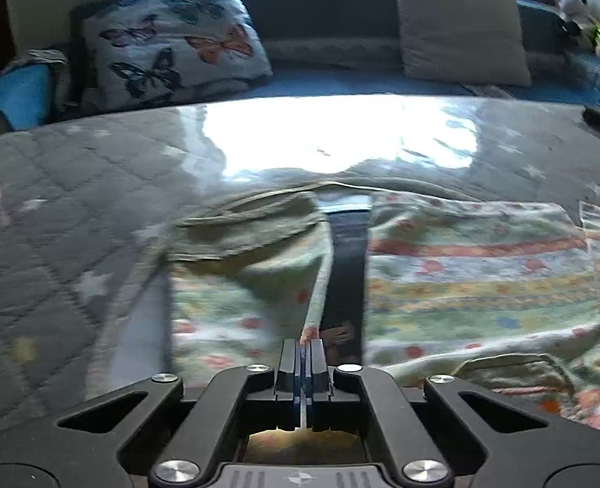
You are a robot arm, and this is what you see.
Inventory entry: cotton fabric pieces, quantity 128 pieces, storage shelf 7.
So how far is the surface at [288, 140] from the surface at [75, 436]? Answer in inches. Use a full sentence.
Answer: Measured point to point, the surface at [288, 140] and the surface at [75, 436] are 14.2in apart.
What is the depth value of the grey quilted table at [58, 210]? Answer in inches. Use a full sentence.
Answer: The camera depth at the grey quilted table at [58, 210] is 12.3in.
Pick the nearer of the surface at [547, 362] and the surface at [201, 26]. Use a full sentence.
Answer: Of the surface at [201, 26] and the surface at [547, 362], the one nearer the lens is the surface at [547, 362].
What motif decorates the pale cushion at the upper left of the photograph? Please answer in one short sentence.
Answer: The pale cushion is decorated with butterflies.
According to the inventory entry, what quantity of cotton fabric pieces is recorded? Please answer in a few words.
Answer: 128 pieces
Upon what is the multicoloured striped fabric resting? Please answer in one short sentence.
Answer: The multicoloured striped fabric is resting on a grey quilted surface.
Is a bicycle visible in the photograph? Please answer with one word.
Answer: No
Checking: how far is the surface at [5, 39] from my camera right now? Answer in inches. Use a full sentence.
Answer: In camera coordinates, the surface at [5, 39] has a depth of 59.1in.
